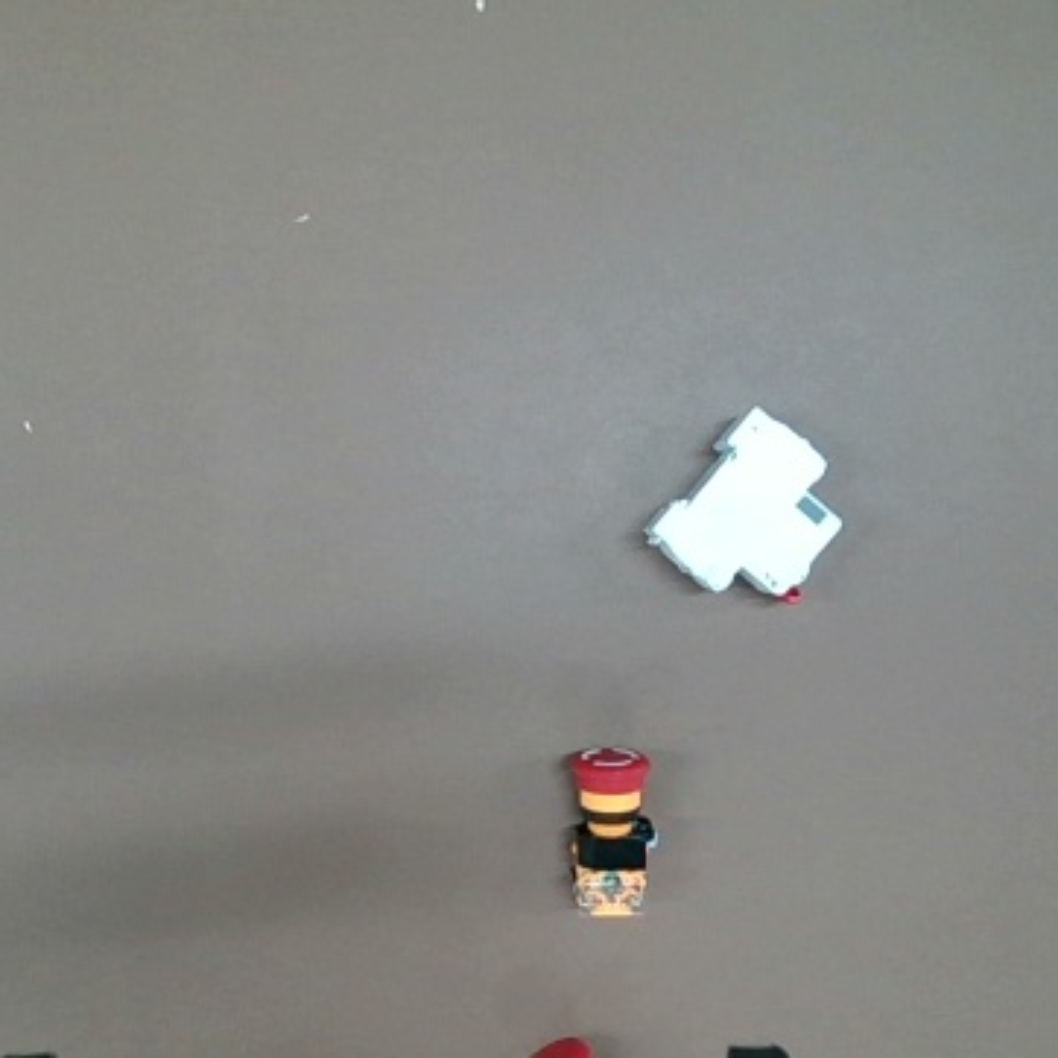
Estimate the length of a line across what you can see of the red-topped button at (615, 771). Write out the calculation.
True span ≈ 3.4 cm
Opposite edges: (574, 771), (647, 771)
Apparent span = 647 - 574 = 73 px
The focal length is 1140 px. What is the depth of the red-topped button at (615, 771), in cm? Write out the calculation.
Depth = focal length · true span / apparent span = 1140 · 3.4 / 73 = 53.1 cm
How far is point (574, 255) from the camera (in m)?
0.537
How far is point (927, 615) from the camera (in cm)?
55.2
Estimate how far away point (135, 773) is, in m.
0.569
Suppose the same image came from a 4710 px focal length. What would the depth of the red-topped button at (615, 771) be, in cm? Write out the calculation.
Depth = focal length · true span / apparent span = 4710 · 3.4 / 73 = 219.4 cm
